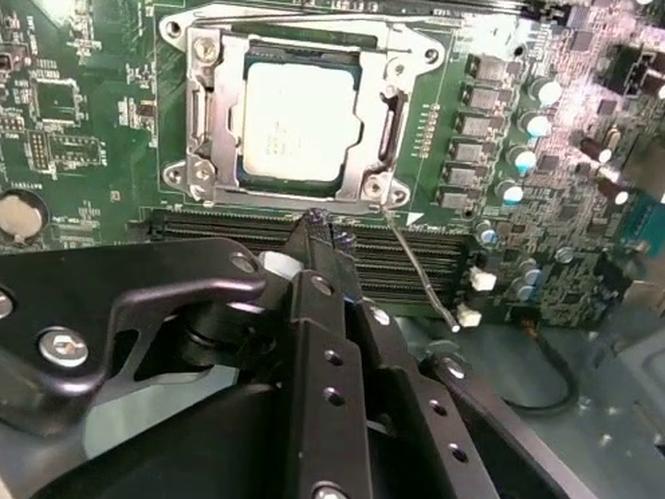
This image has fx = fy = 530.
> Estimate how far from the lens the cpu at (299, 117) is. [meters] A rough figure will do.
0.20 meters.
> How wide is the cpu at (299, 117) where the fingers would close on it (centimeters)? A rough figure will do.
4 centimeters.
